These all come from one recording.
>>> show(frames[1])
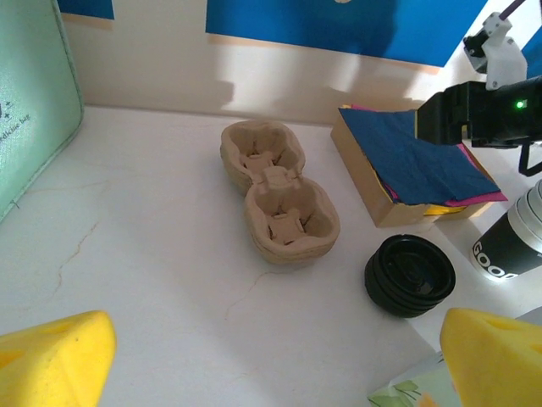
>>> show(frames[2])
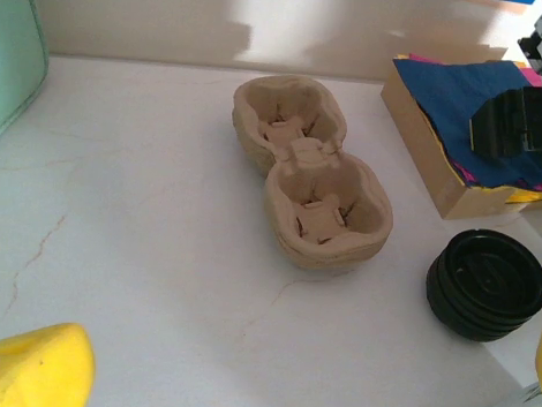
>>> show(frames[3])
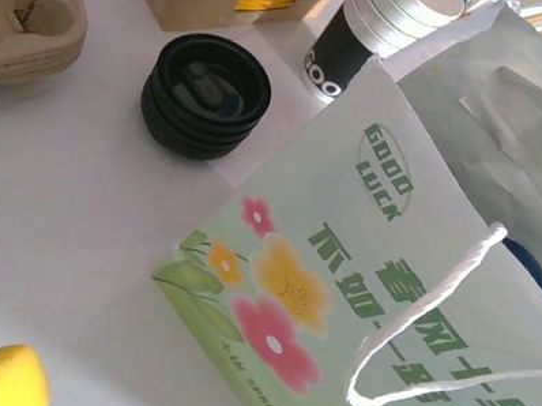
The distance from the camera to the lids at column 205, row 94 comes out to 41.3 centimeters.
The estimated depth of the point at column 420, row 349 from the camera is 21.4 centimeters.
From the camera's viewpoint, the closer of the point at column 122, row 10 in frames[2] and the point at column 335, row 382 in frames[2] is the point at column 335, row 382 in frames[2].
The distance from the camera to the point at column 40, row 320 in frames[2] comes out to 36.7 centimeters.
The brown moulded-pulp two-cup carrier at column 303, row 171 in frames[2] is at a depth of 41.3 centimeters.
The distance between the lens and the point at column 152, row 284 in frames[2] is 39.7 centimeters.
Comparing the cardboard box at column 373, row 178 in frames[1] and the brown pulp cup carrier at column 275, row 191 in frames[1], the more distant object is the cardboard box.
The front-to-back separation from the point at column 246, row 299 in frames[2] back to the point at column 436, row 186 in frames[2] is 8.5 centimeters.
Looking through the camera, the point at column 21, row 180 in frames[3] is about 36.6 centimeters away.
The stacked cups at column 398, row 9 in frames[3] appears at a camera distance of 43.2 centimeters.
